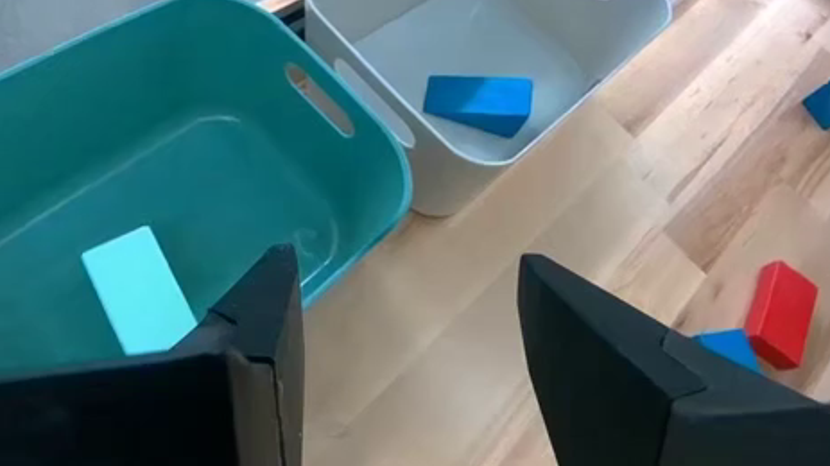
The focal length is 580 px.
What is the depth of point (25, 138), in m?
0.249
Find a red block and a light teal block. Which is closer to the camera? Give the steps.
Red block: pixel (778, 321), depth ≈ 34.1 cm
Light teal block: pixel (133, 278), depth ≈ 24.3 cm
Comparison: 24.3 < 34.1
Closer: light teal block
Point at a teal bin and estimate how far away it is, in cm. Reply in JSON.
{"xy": [180, 129], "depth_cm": 31.2}
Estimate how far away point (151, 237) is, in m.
0.251
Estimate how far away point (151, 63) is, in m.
0.276
